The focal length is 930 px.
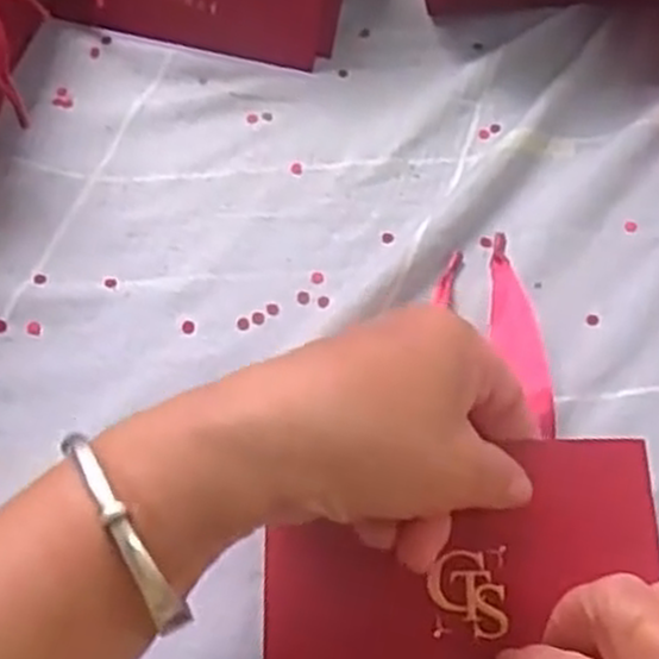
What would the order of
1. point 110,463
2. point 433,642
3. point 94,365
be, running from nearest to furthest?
point 110,463
point 433,642
point 94,365

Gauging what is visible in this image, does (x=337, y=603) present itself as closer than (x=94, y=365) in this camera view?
Yes

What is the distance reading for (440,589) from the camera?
0.315 meters

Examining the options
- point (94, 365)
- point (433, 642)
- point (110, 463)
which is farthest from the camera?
point (94, 365)

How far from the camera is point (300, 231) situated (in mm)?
415

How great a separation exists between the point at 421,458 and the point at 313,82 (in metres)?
0.273

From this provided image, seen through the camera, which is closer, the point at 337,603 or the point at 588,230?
the point at 337,603

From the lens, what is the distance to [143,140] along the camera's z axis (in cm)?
45.2

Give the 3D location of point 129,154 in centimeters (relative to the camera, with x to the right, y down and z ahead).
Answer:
(-9.3, -8.1, 44.7)

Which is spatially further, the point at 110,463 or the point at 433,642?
the point at 433,642

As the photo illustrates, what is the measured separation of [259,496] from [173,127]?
0.259 m

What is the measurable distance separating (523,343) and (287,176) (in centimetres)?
14.3

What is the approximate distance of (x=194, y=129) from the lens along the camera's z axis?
17.94 inches

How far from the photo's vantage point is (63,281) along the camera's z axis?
40.4 cm

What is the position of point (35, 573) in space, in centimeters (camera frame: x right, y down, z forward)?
(-7.0, 5.9, 22.6)

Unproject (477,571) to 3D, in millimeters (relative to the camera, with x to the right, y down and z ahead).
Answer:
(51, 83, 313)

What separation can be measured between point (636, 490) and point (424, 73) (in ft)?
0.805

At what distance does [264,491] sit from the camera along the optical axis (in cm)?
24.5

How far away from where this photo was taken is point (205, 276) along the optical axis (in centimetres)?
40.4

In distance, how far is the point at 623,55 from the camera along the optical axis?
0.487 m

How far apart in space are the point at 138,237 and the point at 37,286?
0.048m

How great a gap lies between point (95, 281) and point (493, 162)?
0.603 ft

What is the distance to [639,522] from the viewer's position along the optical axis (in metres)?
0.321
